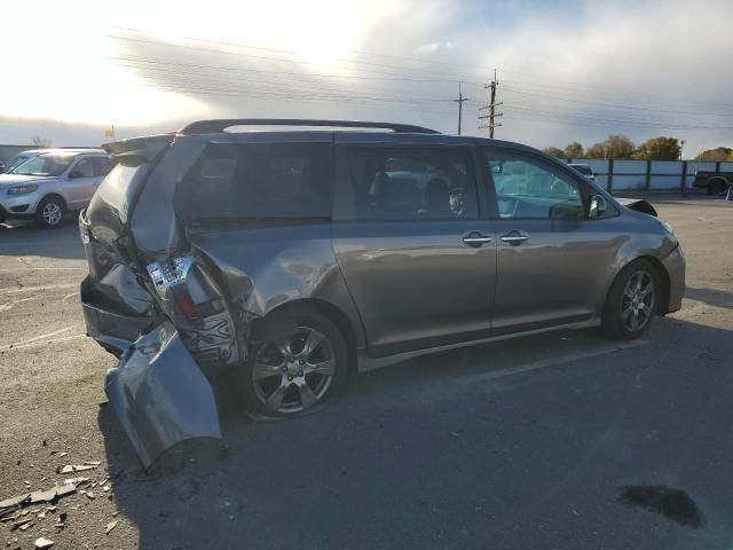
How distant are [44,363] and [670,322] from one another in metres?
5.95

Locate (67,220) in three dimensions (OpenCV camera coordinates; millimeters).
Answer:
(-7915, -1438, 15594)

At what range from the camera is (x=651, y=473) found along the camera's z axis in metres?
3.20

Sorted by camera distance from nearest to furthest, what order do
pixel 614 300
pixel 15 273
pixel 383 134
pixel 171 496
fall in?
1. pixel 171 496
2. pixel 383 134
3. pixel 614 300
4. pixel 15 273

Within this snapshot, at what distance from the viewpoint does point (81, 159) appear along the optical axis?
14.6 m

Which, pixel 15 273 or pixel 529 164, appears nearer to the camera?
pixel 529 164

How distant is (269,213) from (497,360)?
2358 millimetres

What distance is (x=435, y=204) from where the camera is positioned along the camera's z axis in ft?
14.2

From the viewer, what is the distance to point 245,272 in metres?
3.53

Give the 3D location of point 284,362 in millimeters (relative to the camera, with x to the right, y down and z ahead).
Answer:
(-530, 567, 3818)

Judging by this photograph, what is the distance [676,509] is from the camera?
2.90 meters

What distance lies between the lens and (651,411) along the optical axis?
3.96 meters

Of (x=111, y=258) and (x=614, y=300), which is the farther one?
(x=614, y=300)

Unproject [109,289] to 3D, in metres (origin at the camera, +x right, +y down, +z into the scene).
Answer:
(-1.75, 0.10, 4.02)

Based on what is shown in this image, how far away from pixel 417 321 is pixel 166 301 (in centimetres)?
174

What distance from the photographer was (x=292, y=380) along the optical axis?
3.87m

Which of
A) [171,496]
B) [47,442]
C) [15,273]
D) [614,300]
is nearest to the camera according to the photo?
[171,496]

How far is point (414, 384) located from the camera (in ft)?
14.6

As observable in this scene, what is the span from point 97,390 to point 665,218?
1872cm

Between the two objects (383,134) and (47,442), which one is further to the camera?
(383,134)

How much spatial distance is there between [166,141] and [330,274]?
51.8 inches

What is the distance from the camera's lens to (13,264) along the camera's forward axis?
934cm

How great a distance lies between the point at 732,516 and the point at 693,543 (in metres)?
0.35
